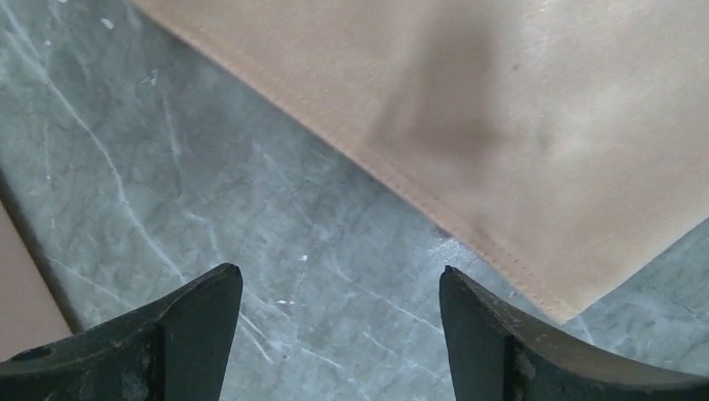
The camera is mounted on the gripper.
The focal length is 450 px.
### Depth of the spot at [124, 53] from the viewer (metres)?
0.151m

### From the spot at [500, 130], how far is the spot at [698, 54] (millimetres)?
54mm

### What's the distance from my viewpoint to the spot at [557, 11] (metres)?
0.121m

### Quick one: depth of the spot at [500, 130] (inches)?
5.4in

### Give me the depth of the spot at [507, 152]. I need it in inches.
5.5in

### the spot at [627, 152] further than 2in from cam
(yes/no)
Yes

